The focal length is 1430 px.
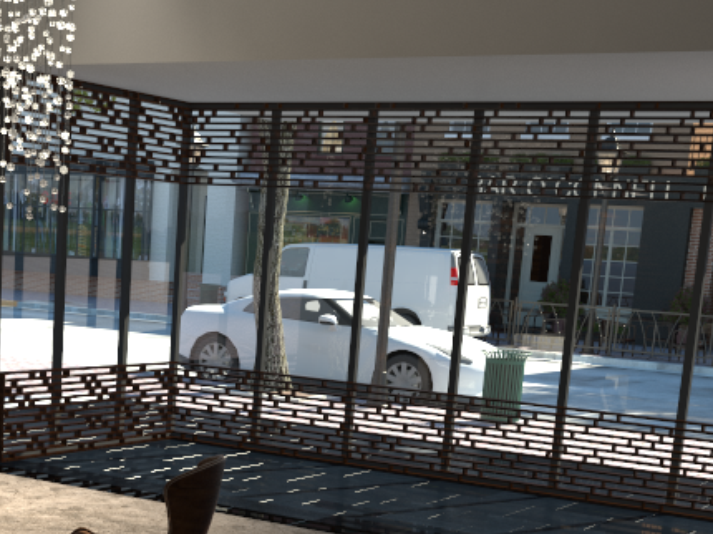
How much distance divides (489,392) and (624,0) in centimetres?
363

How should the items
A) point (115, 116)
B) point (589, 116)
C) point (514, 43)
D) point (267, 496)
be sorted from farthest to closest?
1. point (115, 116)
2. point (589, 116)
3. point (267, 496)
4. point (514, 43)

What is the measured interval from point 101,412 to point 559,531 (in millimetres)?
4071

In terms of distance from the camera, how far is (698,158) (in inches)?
403

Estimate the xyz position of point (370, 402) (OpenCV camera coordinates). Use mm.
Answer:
(116, 1066, 11411)

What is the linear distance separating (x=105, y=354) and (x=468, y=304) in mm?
2908

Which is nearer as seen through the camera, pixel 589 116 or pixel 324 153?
pixel 589 116

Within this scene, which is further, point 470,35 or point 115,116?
point 115,116

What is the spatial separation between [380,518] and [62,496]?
6.83 ft

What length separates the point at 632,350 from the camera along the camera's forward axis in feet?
34.3

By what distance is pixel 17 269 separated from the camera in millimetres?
10507

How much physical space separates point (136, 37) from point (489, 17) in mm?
2452

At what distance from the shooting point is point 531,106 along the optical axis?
10.9m

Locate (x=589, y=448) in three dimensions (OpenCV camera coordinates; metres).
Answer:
(1.68, 1.31, 10.49)

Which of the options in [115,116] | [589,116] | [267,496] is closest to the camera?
[267,496]

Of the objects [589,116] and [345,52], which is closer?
[345,52]

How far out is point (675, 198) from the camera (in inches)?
408

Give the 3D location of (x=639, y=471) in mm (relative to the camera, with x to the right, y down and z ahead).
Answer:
(2000, 1457, 10309)

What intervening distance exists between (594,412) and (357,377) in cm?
196

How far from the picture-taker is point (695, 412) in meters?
10.2

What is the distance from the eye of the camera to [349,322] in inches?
453

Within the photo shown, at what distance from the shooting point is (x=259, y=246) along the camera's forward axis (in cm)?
1193

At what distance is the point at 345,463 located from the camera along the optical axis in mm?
11402
